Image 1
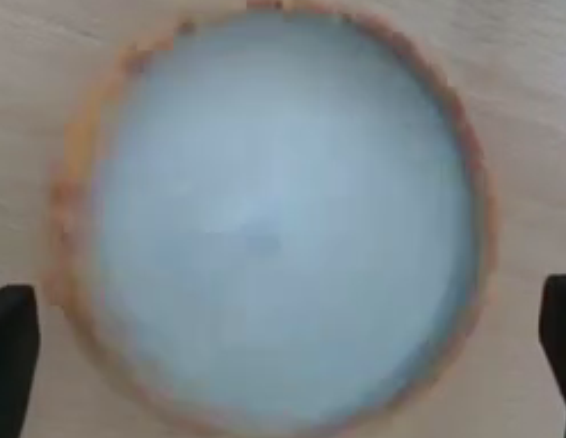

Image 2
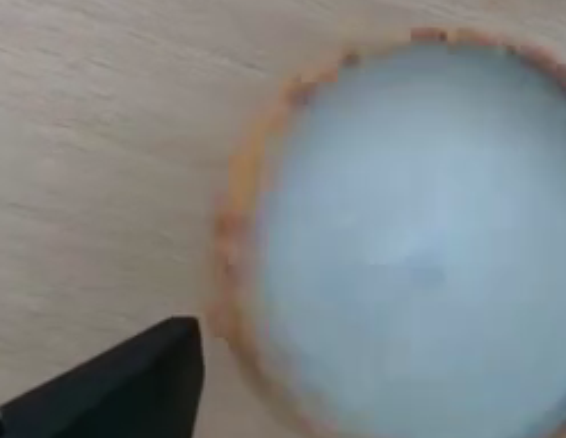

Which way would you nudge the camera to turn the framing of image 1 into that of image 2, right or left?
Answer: left
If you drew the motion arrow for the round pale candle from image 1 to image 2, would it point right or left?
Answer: right
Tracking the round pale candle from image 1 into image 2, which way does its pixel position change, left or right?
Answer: right
